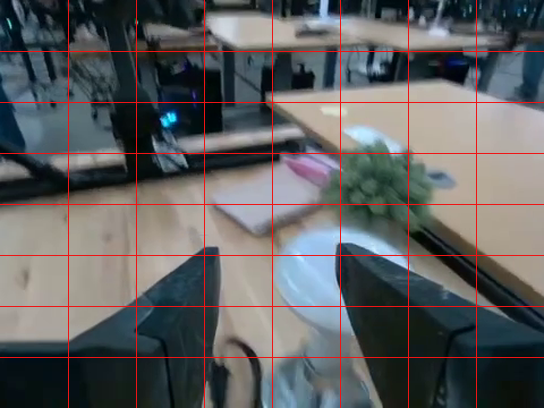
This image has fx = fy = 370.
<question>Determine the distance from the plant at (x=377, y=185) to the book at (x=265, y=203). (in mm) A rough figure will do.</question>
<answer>198</answer>
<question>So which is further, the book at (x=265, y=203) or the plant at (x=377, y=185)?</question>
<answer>book</answer>
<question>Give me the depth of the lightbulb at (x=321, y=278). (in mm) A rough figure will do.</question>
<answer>236</answer>
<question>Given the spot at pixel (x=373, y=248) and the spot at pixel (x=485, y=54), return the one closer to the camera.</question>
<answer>spot at pixel (x=373, y=248)</answer>
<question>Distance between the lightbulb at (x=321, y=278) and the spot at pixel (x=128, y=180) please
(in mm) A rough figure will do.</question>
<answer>534</answer>
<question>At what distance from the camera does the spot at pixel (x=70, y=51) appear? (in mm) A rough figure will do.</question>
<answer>1735</answer>
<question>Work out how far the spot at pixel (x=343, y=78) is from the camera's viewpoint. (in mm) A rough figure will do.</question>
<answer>3738</answer>
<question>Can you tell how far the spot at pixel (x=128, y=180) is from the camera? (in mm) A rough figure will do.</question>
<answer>670</answer>
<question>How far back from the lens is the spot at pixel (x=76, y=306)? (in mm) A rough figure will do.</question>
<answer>419</answer>
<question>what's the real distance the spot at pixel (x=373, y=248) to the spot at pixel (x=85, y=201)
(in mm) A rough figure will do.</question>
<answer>534</answer>
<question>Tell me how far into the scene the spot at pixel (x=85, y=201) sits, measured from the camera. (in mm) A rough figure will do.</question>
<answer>618</answer>
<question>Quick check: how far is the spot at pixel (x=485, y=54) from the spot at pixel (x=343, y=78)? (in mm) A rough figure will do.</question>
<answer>1209</answer>
